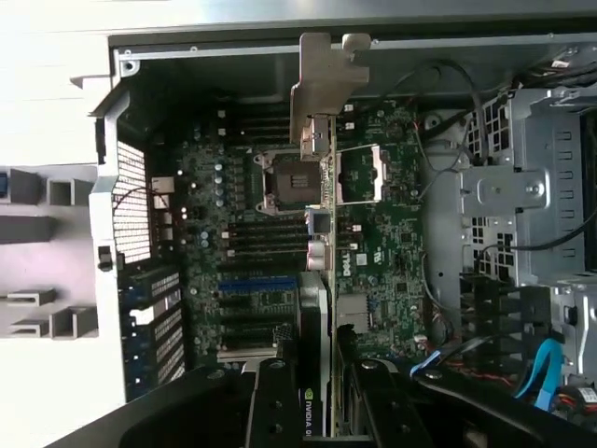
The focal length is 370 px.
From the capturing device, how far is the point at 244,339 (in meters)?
0.43

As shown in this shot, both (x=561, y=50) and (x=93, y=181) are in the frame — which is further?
(x=93, y=181)

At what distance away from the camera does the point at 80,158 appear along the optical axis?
441mm

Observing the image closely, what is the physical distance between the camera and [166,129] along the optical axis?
42.2cm

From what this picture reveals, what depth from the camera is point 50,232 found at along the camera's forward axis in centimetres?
43.7

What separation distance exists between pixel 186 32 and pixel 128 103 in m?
0.07

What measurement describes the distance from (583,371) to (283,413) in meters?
0.39

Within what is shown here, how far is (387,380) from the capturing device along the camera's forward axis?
0.10 metres

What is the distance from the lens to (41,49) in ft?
1.43

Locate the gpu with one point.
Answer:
(323, 233)

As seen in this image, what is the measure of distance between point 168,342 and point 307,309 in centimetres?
27.7

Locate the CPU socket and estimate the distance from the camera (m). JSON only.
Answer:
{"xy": [279, 176], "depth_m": 0.424}

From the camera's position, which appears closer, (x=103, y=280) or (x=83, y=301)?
(x=103, y=280)

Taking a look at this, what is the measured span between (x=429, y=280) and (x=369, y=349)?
11.0 centimetres

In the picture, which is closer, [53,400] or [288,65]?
[288,65]

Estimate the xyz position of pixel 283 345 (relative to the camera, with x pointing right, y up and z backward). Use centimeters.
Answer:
(-0.5, -4.1, -12.9)

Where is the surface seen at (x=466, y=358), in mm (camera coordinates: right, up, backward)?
(175, -135, -377)

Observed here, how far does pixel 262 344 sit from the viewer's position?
16.85 inches

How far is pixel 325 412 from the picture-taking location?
0.447 ft
